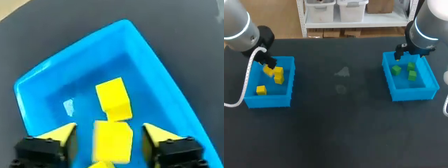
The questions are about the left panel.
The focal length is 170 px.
Please verify whether the lens is less than 40 centimeters from the point at [77, 116]. True or false?
Answer: true
Which has the lower depth value, the point at [107, 36] or the yellow cube at [111, 142]?
Answer: the yellow cube at [111, 142]
For the log: distance between the yellow cube at [111, 142] and the point at [77, 116] in centimeters?
Answer: approx. 13 centimeters
What's the camera's distance to the point at [149, 37] in centimeters?
Answer: approx. 26 centimeters
Checking: how far is the point at [112, 90] from my camera right now in centimeters?
Answer: approx. 17 centimeters
Give me the range from the camera to the point at [66, 44]. Give it in centimeters.
Answer: approx. 27 centimeters
From where the camera stands, is the point at [116, 1] or the point at [199, 53] closer?
Answer: the point at [199, 53]
